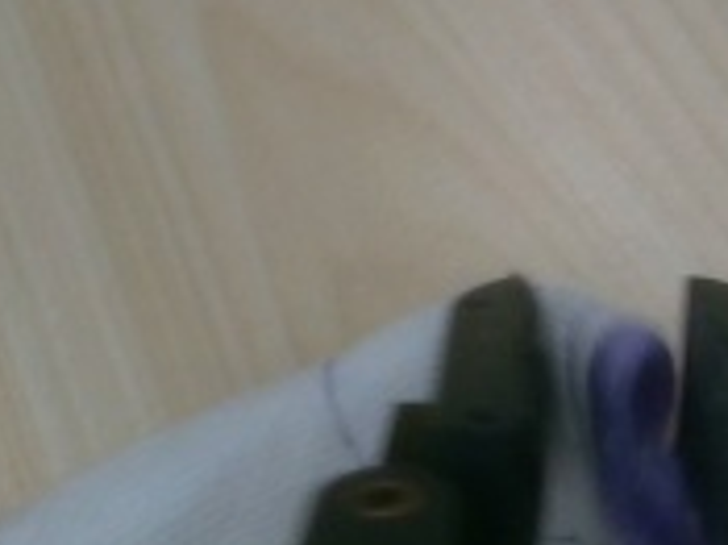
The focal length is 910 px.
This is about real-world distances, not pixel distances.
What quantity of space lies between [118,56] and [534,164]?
77mm

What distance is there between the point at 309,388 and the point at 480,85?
0.197 feet

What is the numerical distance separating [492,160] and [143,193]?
5.8 cm

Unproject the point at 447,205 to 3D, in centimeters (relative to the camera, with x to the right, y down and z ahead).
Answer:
(1.3, -1.0, 14.0)

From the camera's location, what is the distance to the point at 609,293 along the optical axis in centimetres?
12.9

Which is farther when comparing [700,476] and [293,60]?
[293,60]

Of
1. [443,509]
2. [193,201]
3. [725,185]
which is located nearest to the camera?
[443,509]

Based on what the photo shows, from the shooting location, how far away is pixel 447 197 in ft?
0.462

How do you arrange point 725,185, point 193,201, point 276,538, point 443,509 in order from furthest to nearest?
point 193,201 → point 725,185 → point 276,538 → point 443,509

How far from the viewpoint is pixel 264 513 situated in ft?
0.356

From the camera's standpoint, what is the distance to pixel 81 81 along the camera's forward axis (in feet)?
0.551

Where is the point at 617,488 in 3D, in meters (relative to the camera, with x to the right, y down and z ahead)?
(0.026, 0.022, 0.089)

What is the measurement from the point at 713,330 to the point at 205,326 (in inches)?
3.34

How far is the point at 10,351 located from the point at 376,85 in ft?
0.235

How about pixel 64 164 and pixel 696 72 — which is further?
pixel 64 164

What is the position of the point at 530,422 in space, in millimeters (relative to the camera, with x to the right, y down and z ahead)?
(14, 12, 73)

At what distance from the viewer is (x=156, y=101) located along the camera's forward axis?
162 mm

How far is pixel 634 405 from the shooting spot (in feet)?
0.292

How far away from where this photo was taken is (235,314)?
14.5cm

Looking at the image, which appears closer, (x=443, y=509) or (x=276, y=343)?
(x=443, y=509)

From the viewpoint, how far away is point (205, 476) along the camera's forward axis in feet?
0.362

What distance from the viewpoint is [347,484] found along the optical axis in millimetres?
70

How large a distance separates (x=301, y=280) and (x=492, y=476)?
76 millimetres
